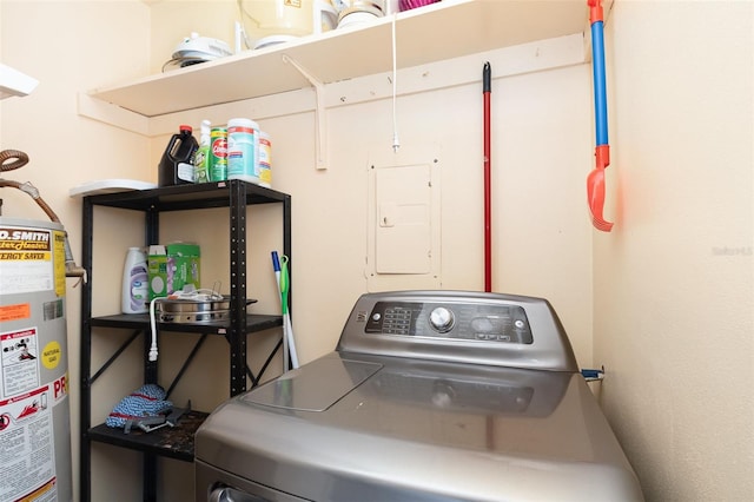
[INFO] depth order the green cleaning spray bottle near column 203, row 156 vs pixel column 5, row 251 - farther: green cleaning spray bottle near column 203, row 156
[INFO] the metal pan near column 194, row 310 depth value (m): 1.66
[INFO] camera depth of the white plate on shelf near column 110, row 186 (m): 1.68
